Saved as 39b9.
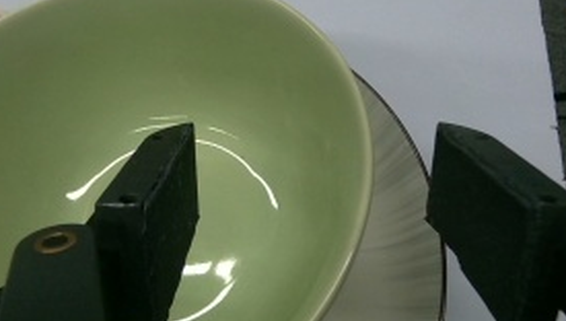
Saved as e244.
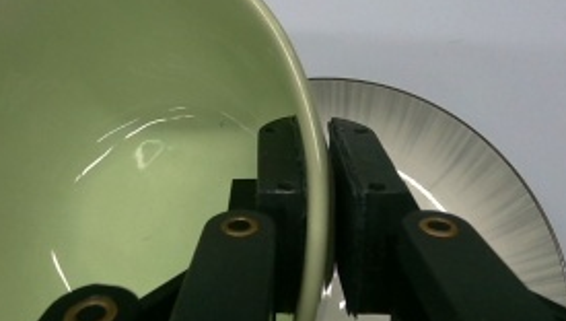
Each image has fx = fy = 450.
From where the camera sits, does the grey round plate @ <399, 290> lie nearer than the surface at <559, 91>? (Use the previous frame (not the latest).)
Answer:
Yes.
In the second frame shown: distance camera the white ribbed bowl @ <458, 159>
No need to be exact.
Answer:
194 mm.
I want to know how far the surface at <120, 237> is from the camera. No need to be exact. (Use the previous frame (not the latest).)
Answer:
Somewhere near 68 mm.
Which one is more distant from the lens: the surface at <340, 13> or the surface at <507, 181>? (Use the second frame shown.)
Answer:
The surface at <340, 13> is the more distant one.
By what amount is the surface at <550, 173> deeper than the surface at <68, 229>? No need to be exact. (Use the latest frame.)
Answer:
It's 30 mm farther away.
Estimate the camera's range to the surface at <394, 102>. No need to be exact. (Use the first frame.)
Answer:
Roughly 188 mm from the viewpoint.
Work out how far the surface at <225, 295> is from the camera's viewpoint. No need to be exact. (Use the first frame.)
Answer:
153 mm.
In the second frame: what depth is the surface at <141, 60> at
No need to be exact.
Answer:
About 163 mm from the camera.
